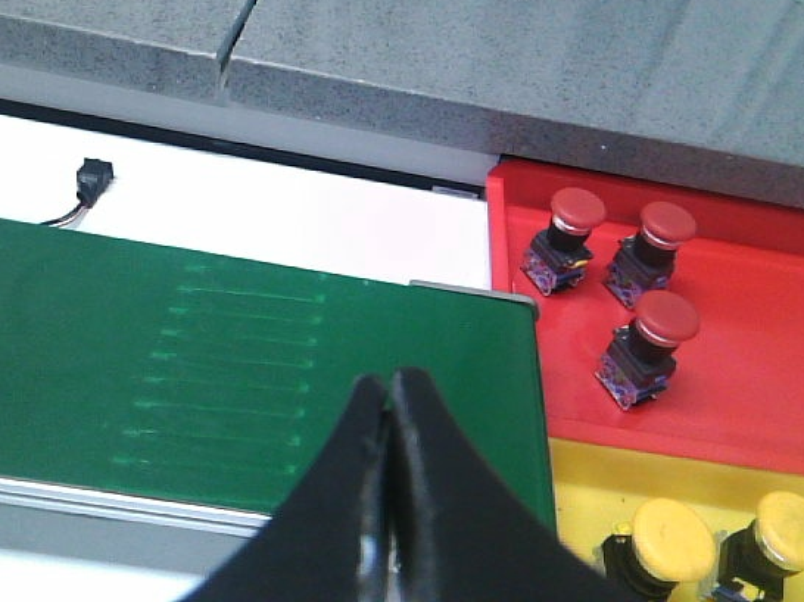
If y grows downward from the top of the photo, does the red button @ [669, 318] have a smaller y than the yellow button @ [675, 546]? yes
In a top-to-bottom list of what's in the photo, would the yellow button @ [675, 546] be placed after the red button @ [669, 318]? yes
